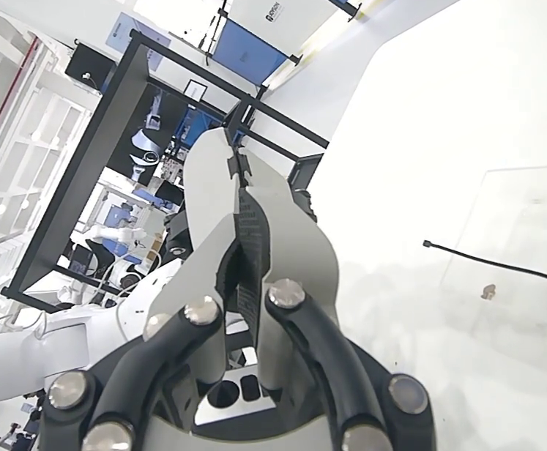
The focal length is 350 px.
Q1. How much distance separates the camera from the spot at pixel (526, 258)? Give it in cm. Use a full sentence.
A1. The camera sees the spot at pixel (526, 258) at a depth of 26.0 centimeters.

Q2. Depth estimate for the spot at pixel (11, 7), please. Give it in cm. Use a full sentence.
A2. The camera is separated from the spot at pixel (11, 7) by 260.8 centimeters.

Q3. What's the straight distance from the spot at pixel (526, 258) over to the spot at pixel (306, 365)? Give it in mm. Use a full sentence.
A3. Going straight from the spot at pixel (526, 258) to the spot at pixel (306, 365) covers 253 millimeters.

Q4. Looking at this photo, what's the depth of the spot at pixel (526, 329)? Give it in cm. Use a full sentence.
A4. Seen from the camera, the spot at pixel (526, 329) lies at a depth of 24.1 centimeters.

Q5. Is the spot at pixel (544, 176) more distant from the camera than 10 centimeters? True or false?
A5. True.

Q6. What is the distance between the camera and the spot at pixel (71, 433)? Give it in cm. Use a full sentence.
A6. Along the camera's viewing axis, the spot at pixel (71, 433) is 6.2 centimeters out.

